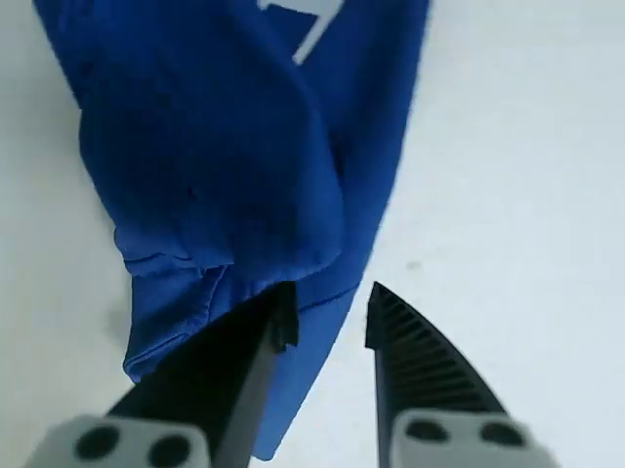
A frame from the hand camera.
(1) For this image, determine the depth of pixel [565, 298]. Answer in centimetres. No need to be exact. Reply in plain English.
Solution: Seen from the camera, pixel [565, 298] lies at a depth of 22 cm.
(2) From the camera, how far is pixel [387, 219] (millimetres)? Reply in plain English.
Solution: The distance between the lens and pixel [387, 219] is 195 mm.
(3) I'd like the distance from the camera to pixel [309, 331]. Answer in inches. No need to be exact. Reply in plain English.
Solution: The camera sees pixel [309, 331] at a depth of 8 in.
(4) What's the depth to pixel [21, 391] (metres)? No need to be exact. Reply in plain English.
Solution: Pixel [21, 391] has a depth from the camera of 0.20 m.
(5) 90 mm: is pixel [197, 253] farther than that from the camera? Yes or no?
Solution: yes
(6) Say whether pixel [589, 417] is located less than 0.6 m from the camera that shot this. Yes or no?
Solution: yes
